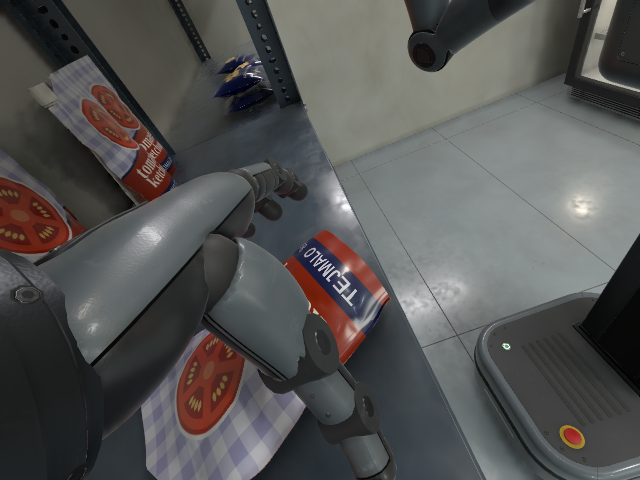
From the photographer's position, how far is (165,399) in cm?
25.0

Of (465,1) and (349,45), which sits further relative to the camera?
(349,45)

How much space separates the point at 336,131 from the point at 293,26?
690 mm

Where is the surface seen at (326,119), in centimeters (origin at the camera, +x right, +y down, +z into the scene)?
(4.6, -85.6, 206.7)

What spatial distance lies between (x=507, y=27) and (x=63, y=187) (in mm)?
2547

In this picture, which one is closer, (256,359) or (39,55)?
(256,359)

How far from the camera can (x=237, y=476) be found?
18.0 centimetres

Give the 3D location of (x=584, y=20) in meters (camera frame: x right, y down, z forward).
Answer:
(1.498, -1.243, 1.648)

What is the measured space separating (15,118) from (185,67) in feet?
3.55

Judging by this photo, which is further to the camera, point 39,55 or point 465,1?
point 39,55

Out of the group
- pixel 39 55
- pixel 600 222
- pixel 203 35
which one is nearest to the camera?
pixel 39 55

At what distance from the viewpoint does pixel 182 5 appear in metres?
1.46

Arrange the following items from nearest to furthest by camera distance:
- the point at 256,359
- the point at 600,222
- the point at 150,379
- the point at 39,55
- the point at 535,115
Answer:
the point at 150,379
the point at 256,359
the point at 39,55
the point at 600,222
the point at 535,115

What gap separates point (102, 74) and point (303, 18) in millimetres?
1498

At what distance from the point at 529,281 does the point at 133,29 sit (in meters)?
1.73

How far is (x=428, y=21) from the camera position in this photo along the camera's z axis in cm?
54.1

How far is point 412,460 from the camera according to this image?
180 mm

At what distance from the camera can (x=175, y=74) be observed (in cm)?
114.1

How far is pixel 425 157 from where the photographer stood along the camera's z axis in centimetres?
203.7

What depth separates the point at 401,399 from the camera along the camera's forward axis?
0.20 meters

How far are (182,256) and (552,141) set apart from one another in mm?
2287

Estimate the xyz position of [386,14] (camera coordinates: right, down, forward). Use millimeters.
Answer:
(395, -1339, 1729)

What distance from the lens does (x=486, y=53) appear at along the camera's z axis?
198.9 cm
